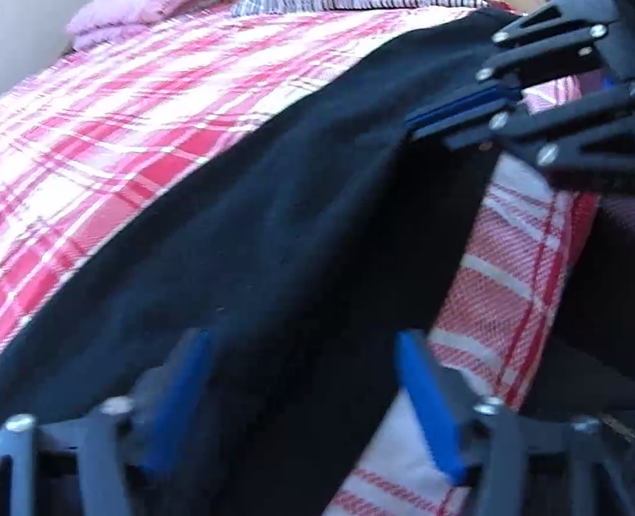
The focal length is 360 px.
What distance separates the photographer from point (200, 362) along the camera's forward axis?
3.90 inches

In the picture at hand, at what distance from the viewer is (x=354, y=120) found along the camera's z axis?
0.725ft

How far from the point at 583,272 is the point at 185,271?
10.05 inches

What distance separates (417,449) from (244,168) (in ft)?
0.596

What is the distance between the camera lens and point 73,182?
0.267m

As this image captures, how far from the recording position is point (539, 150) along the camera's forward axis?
0.108 m

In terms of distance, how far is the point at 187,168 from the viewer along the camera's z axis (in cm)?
24.4

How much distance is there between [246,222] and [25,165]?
35.3 cm

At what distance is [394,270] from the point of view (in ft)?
0.540

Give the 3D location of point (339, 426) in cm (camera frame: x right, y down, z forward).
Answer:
(0.9, 6.6, 12.9)

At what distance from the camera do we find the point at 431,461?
12.0 cm

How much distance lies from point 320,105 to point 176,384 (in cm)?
21.5

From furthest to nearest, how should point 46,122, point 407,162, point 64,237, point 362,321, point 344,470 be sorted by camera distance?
point 46,122 > point 64,237 > point 407,162 > point 362,321 > point 344,470

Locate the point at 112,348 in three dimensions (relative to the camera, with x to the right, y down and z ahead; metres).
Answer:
(-0.095, 0.044, 0.144)

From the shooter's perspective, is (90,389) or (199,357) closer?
(199,357)

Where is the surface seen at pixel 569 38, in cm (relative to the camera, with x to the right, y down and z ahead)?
(11.3, -9.4, 10.6)

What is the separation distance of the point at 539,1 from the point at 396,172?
3.094 feet

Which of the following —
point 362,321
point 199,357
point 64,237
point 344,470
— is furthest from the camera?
point 64,237

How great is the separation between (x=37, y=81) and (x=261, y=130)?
1.147 m

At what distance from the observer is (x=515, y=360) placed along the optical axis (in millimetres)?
143

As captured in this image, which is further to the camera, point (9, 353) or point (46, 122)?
point (46, 122)

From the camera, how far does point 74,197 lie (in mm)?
248

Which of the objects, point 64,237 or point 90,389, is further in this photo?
point 64,237
